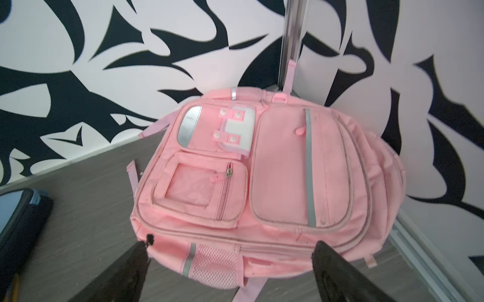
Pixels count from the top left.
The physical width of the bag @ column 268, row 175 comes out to 15 inches.
